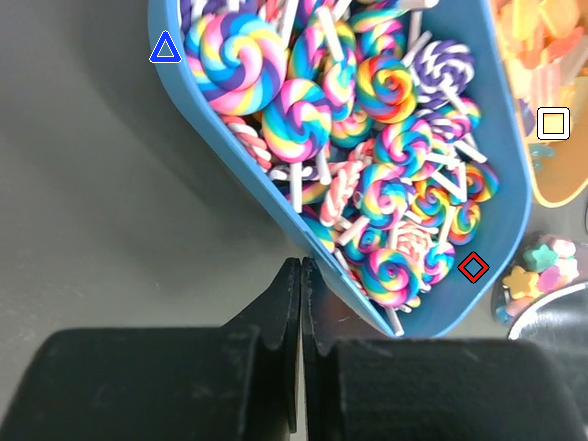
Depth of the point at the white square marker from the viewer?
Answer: approximately 20.2 centimeters
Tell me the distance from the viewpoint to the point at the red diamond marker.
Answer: approximately 18.3 centimeters
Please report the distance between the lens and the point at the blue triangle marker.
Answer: approximately 9.3 centimeters
